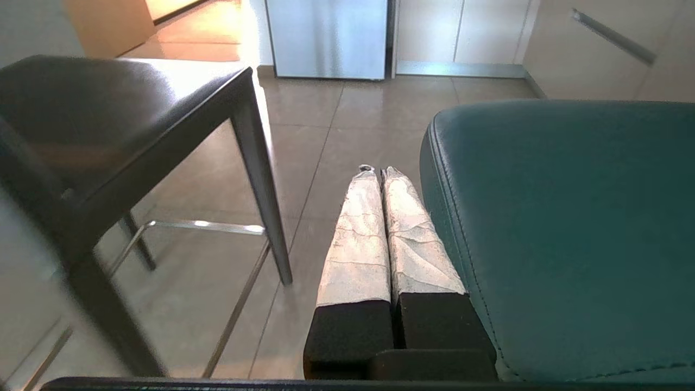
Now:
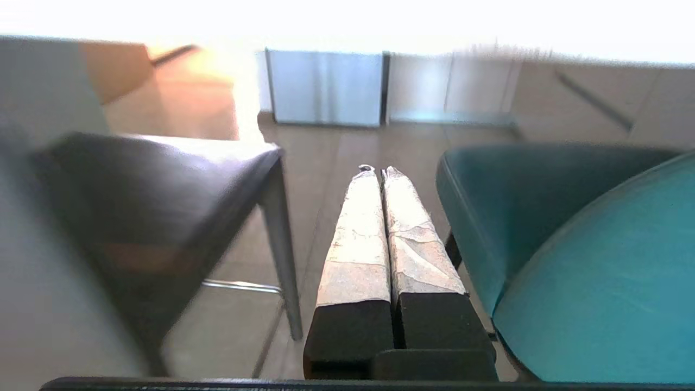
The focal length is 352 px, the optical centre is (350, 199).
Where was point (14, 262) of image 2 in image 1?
out of view
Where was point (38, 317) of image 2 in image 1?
out of view
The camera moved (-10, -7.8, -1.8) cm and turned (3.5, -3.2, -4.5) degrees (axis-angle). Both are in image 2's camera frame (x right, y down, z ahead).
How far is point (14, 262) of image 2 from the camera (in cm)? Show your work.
Match in image 1: out of view, so can't triangulate
Estimated depth ≈ 23.2 cm
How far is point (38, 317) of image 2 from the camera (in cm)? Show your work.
Match in image 1: out of view, so can't triangulate
Estimated depth ≈ 27.0 cm
